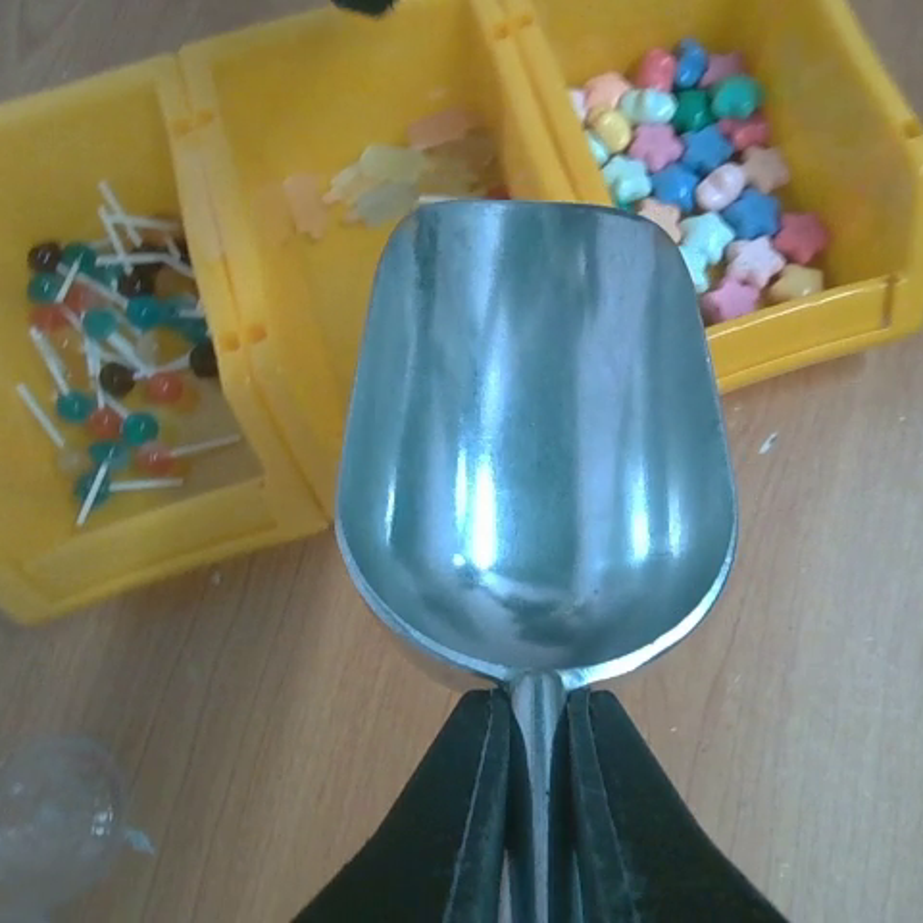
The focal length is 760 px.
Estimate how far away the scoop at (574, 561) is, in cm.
12.1
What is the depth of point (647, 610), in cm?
11.8
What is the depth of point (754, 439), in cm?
31.2
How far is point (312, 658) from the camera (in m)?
0.30
